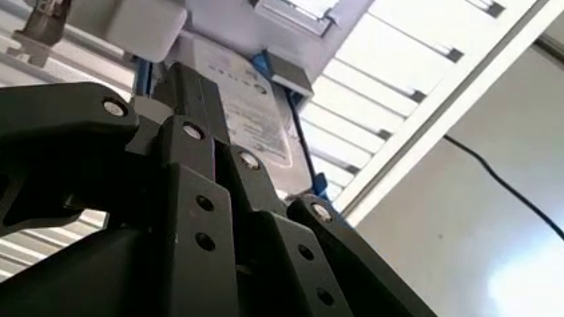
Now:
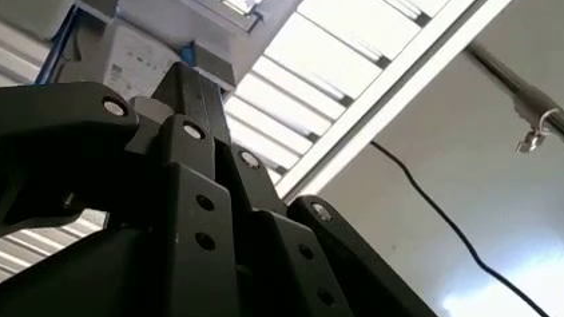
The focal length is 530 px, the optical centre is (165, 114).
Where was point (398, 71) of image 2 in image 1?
[470, 65]
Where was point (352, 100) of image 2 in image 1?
[424, 96]
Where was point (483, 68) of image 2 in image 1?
[542, 51]
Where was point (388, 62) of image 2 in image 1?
[460, 55]
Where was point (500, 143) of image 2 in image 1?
[548, 122]
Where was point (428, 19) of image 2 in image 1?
[501, 9]
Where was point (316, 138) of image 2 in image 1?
[388, 136]
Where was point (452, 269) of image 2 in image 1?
[504, 253]
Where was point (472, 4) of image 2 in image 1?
out of view
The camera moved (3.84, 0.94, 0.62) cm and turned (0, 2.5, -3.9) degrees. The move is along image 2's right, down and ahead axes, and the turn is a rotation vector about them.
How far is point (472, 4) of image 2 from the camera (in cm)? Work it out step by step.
Match in image 1: out of view, so can't triangulate
Depth ≈ 36.9 cm
